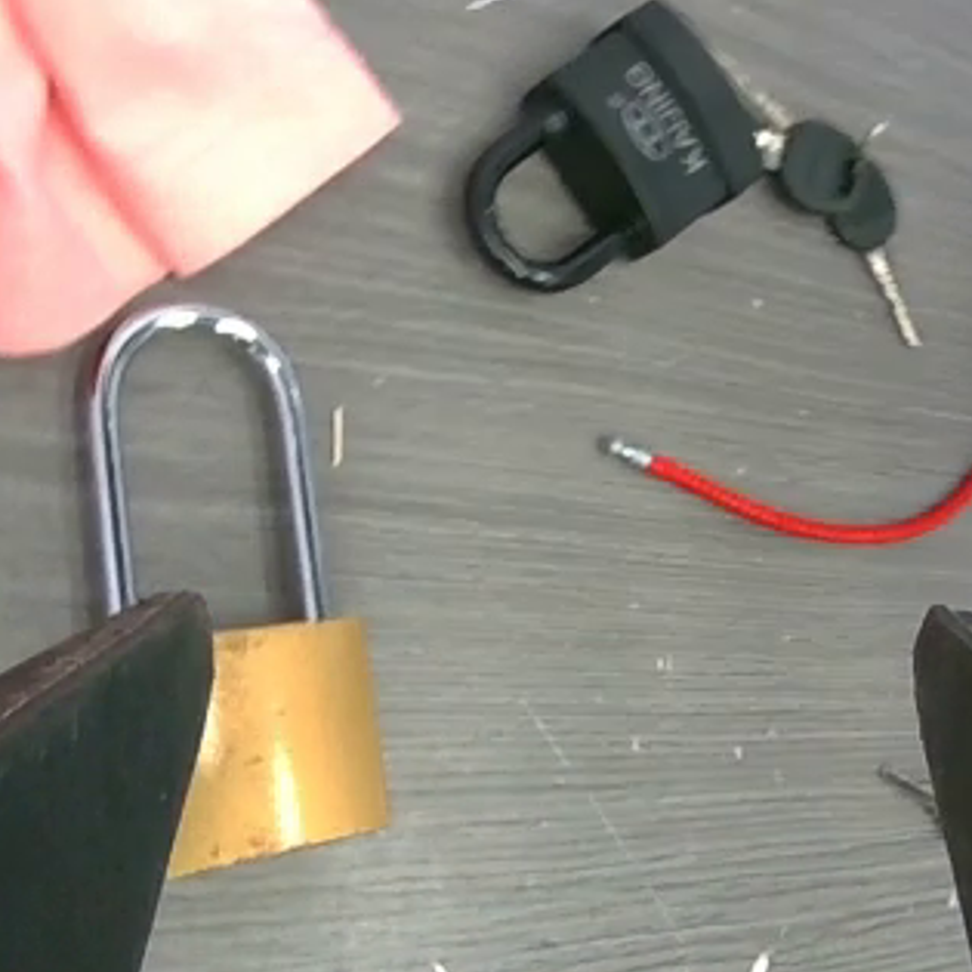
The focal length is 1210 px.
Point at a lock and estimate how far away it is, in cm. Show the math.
Position in the image: (643, 124)
Edges: (544, 83), (661, 242)
Size in the image = √((661 - 544)² + (242 - 83)²) = 197 px
Physical size ≈ 5.0 cm
Depth = focal length · physical size / size in the image = 1210 · 5.0 / 197 = 30.7 cm
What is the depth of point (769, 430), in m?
0.355
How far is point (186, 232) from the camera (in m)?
0.254
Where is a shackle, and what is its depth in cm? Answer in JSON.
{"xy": [162, 319], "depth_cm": 25.5}
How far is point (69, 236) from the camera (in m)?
0.236
